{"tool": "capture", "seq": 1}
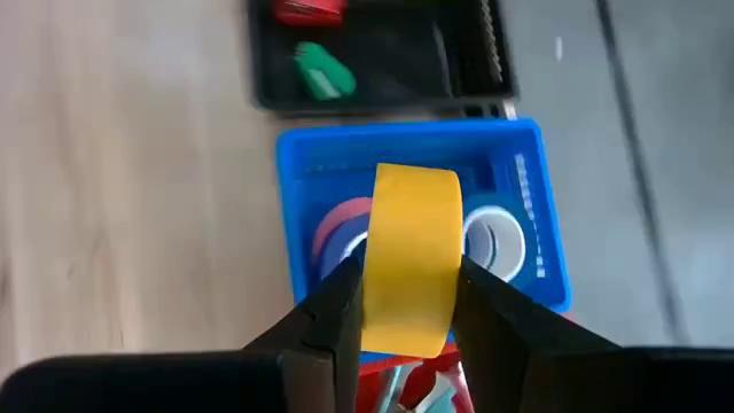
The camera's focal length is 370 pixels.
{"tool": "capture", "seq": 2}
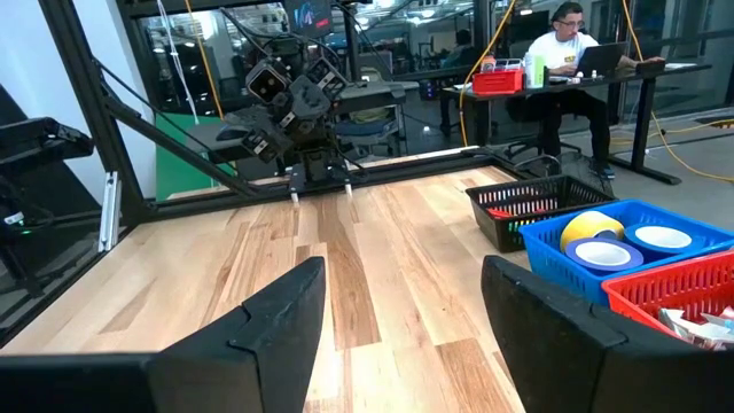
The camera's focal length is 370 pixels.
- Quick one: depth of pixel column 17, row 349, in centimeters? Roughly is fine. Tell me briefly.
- 39 centimeters.
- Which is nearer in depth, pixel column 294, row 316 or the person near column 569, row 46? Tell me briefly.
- The nearer one is pixel column 294, row 316.
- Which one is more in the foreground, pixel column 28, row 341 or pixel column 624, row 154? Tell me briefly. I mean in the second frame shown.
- That would be pixel column 28, row 341.
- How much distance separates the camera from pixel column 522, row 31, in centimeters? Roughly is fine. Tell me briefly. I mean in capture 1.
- 104 centimeters.
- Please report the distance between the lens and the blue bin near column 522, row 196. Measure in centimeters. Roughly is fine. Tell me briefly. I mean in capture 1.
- Close to 23 centimeters.
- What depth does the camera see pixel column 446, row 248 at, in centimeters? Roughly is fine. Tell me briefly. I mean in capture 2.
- Depth: 49 centimeters.
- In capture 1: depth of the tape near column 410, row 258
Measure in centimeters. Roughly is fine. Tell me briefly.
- Around 9 centimeters.
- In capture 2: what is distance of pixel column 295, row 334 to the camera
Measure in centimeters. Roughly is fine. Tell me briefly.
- I'd estimate 8 centimeters.
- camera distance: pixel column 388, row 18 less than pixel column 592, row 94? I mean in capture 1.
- yes
